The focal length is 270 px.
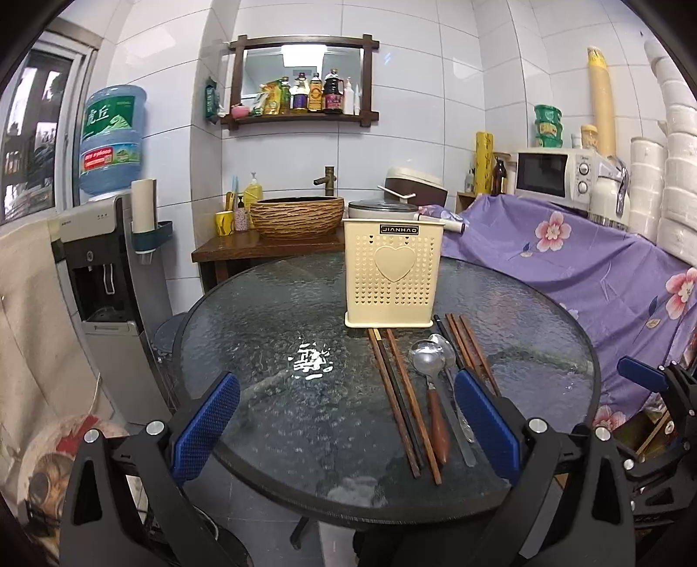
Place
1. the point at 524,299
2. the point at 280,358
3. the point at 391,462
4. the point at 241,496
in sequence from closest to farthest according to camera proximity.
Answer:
the point at 391,462, the point at 280,358, the point at 524,299, the point at 241,496

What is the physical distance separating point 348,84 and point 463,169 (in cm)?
80.2

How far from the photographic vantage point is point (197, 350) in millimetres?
336

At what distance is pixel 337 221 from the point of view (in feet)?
3.342

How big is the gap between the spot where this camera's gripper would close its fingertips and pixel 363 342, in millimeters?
246

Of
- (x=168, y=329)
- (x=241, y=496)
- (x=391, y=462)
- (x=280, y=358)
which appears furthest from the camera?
(x=168, y=329)

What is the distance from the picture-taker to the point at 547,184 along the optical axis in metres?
0.815

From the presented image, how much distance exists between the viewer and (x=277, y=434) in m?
0.221

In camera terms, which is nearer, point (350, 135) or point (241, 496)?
point (241, 496)

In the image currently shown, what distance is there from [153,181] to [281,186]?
703mm

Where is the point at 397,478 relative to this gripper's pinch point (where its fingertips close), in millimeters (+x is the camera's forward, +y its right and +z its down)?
(49, 41, 117)

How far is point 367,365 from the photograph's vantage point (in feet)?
1.064

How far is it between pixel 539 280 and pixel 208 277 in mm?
1209

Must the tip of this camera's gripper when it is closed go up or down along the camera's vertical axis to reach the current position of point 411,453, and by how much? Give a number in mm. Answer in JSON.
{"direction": "down", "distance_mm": 105}

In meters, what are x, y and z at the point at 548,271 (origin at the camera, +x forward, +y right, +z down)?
(0.687, 0.652, -0.074)

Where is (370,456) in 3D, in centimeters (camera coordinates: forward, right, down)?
(20.2, 1.9, 14.2)

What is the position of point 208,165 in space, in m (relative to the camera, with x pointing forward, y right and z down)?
(0.952, -0.607, -0.556)

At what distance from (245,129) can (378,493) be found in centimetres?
143.8

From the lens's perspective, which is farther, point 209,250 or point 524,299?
point 209,250

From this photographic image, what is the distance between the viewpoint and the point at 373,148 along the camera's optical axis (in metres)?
1.225

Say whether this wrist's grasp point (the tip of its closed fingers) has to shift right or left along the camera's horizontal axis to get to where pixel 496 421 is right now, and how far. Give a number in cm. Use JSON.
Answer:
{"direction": "right", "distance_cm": 5.0}

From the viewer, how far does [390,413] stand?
0.822 ft

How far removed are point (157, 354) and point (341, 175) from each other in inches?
45.29

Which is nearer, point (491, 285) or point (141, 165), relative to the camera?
point (491, 285)

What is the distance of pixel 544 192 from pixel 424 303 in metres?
0.956

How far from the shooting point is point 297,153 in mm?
1178

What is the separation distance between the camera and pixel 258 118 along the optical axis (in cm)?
100.5
